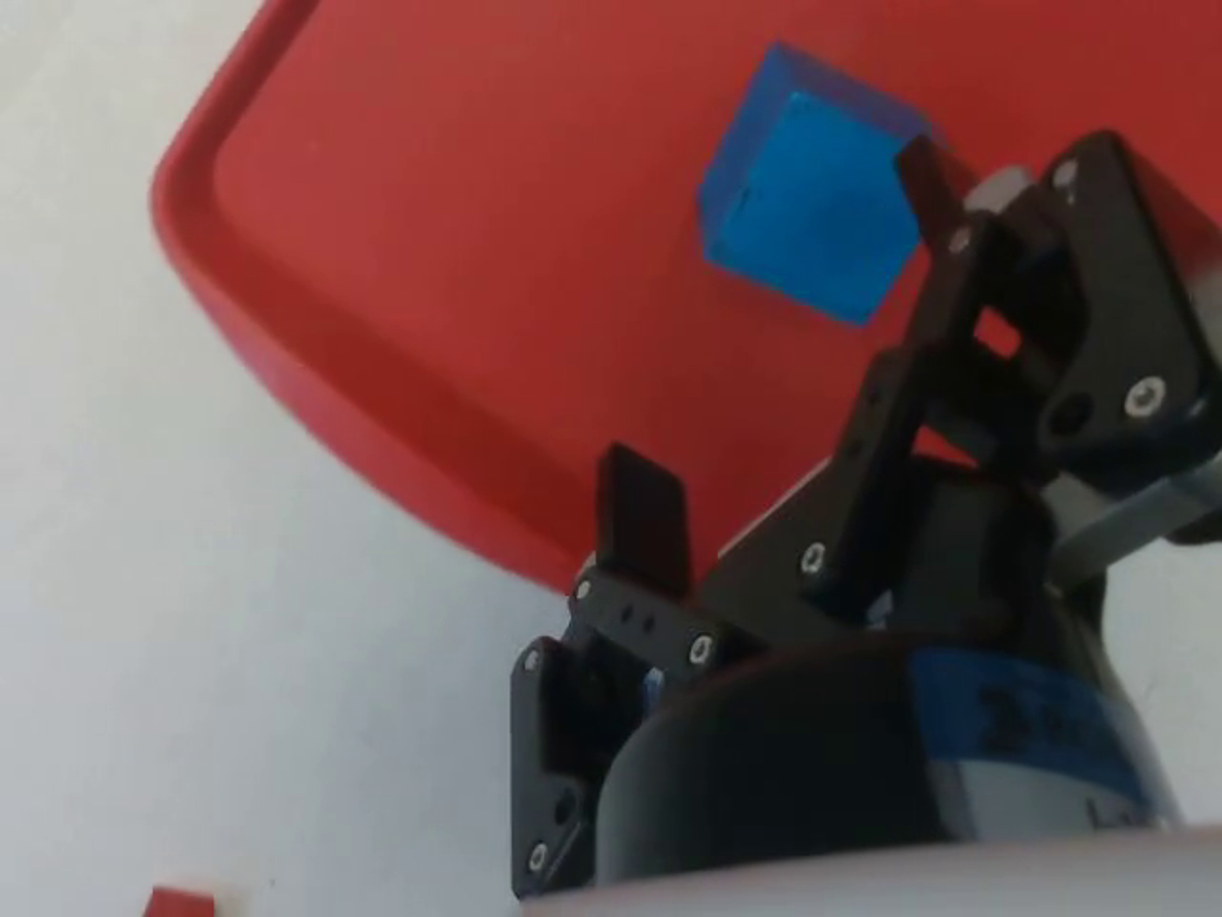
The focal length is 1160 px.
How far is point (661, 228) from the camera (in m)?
0.350
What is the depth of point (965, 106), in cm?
32.7
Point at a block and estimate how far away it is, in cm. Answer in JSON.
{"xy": [810, 184], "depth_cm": 29.0}
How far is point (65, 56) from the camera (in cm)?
32.6
